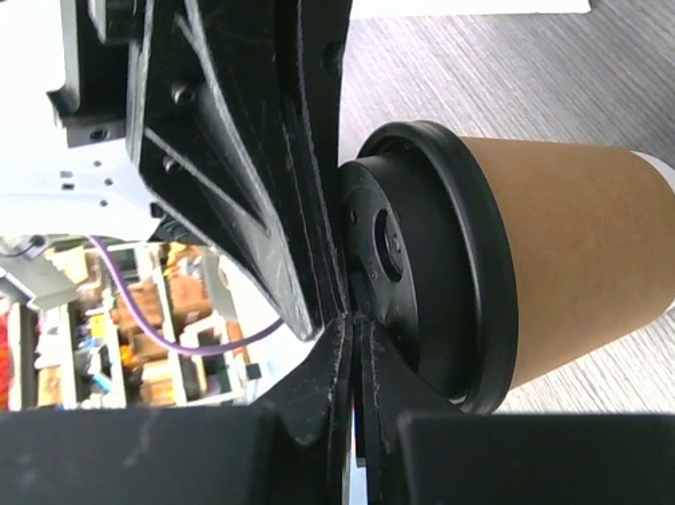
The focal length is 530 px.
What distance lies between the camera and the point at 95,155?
0.425m

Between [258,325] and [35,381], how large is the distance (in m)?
3.419

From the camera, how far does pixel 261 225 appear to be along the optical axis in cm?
15.6

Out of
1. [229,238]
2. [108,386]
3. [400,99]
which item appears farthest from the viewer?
[108,386]

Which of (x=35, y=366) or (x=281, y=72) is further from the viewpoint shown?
(x=35, y=366)

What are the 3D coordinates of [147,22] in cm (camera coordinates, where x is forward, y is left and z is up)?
(12.9, 4.5, 5.5)

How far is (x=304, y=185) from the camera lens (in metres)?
0.148

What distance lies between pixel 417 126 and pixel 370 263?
38 mm

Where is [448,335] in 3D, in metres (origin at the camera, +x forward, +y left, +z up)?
(0.118, -0.025, -0.019)

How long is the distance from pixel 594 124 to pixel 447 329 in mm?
120

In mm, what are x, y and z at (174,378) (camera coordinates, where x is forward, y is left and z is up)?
(3639, 1116, -869)

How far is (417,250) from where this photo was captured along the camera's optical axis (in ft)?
0.385

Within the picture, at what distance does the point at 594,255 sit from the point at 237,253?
0.109 metres

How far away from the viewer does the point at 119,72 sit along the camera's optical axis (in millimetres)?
161

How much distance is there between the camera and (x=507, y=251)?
114 mm

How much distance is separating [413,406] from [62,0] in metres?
0.134

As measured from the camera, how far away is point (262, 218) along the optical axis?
0.155 meters

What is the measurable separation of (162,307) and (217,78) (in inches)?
158.03

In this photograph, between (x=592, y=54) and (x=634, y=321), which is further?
(x=592, y=54)

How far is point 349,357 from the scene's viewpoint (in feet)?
0.384

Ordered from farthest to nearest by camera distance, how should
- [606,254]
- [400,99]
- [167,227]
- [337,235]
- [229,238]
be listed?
[167,227], [400,99], [229,238], [337,235], [606,254]

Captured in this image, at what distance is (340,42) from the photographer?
0.468ft
